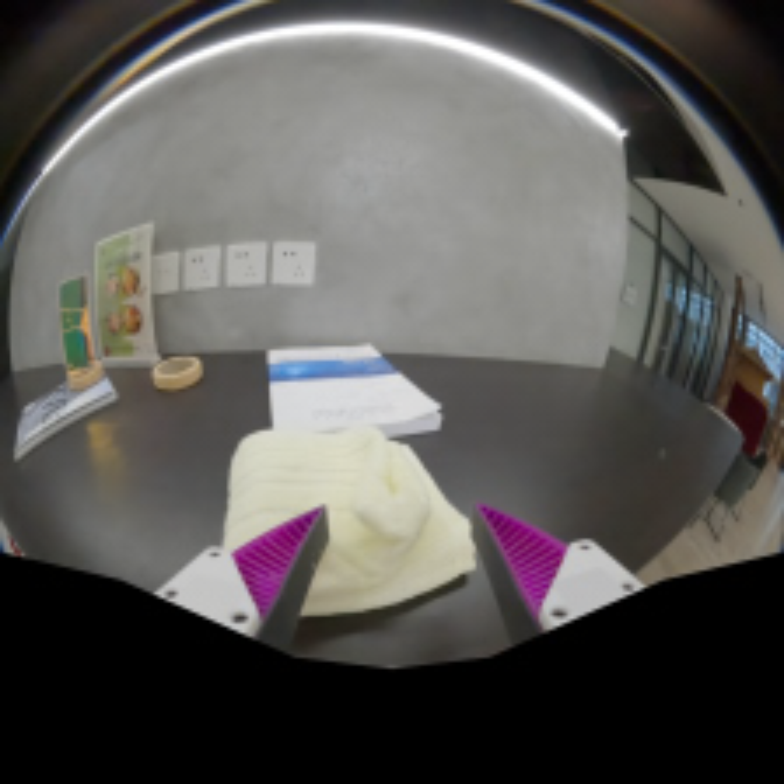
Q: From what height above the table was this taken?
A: 20.9 centimeters.
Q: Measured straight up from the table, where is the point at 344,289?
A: 13.8 centimeters.
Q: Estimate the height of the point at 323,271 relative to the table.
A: 17.5 centimeters.
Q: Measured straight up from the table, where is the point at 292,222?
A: 27.7 centimeters.
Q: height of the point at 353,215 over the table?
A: 29.4 centimeters.
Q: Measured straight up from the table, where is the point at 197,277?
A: 17.1 centimeters.
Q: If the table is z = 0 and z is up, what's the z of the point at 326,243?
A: 23.2 centimeters.
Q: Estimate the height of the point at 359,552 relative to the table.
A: 4.3 centimeters.
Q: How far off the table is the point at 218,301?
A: 11.4 centimeters.
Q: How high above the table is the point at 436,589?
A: 0.0 centimeters.
